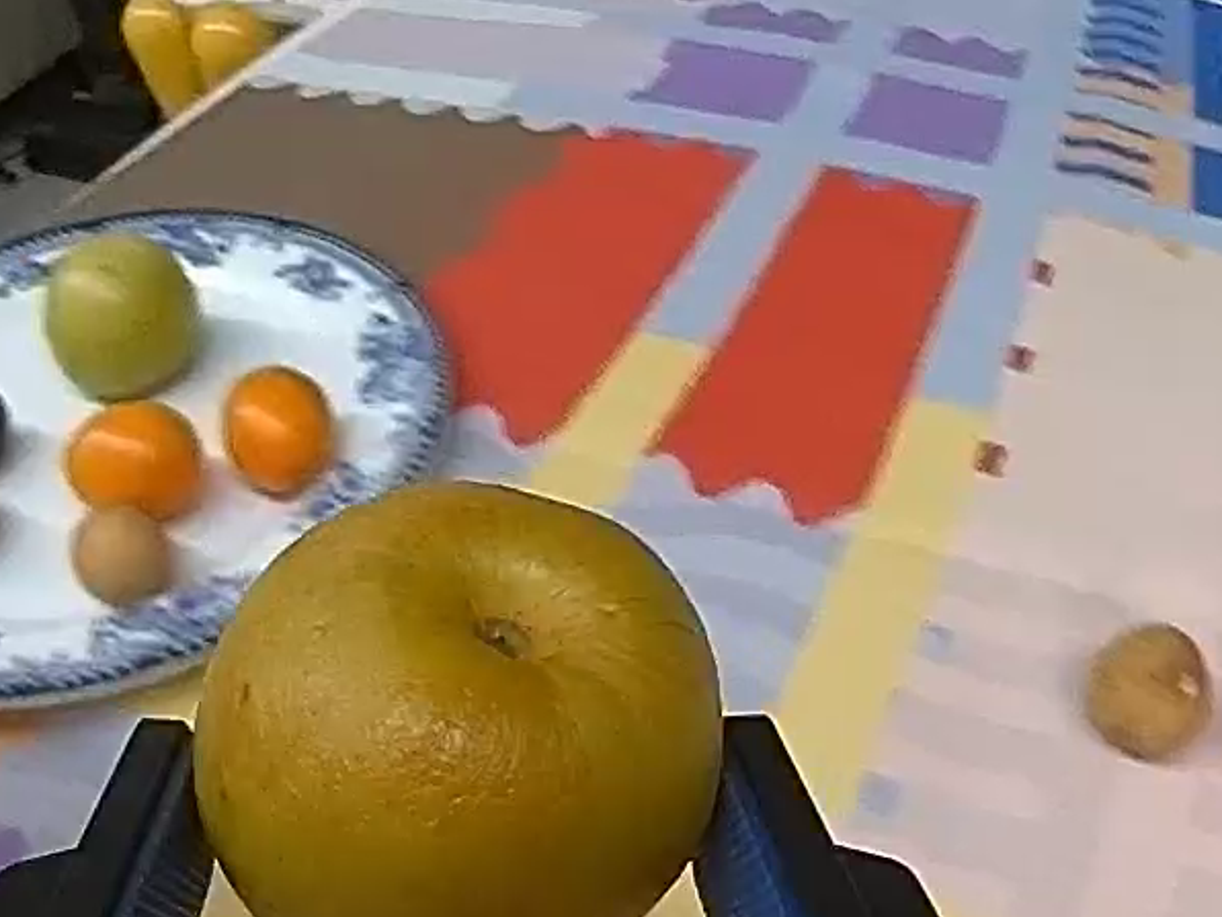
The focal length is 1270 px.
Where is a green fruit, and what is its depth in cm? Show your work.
Location: (121, 310)
Endpoints: (41, 330), (200, 301)
Size in the image = sqrt((200 - 41)^2 + (330 - 301)^2) = 162 px
Actual size ≈ 4.9 cm
Distance = focal length * actual size / size in the image = 1270 * 4.9 / 162 = 38.4 cm
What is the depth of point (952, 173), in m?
0.438
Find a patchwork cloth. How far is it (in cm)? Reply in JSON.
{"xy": [1214, 392], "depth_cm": 32.9}
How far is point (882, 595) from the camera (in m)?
0.289
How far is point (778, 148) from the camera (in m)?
0.461
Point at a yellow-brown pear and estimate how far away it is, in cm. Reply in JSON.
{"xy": [460, 766], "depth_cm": 9.1}
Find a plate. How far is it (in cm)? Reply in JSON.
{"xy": [374, 331], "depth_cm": 37.8}
